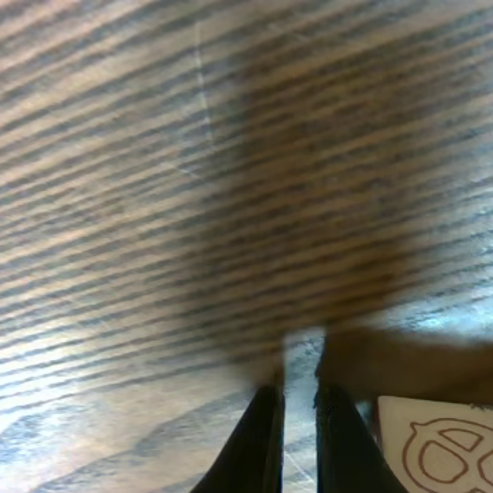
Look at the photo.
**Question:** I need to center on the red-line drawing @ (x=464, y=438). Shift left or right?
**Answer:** Right, that's it.

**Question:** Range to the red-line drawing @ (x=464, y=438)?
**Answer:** It's about 8.2 cm away.

